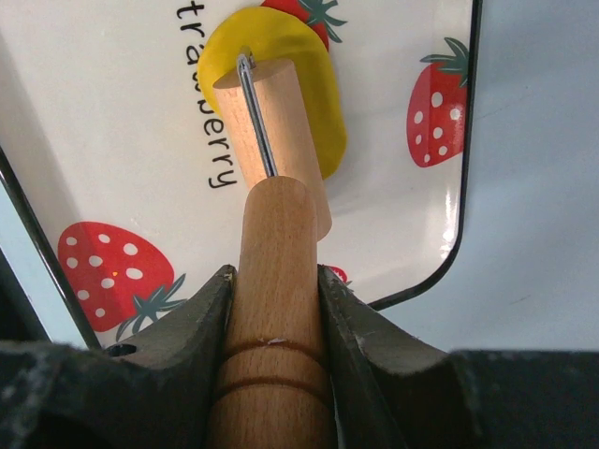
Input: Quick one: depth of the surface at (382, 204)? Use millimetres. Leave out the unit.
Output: 286
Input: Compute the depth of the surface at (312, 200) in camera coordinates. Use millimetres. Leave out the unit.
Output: 153
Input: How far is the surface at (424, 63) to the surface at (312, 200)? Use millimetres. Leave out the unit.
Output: 151
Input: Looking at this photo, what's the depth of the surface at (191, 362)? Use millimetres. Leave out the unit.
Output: 74
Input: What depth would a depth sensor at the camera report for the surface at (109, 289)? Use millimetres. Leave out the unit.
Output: 235
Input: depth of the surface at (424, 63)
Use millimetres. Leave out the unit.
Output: 251
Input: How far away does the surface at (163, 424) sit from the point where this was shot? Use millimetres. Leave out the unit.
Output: 59
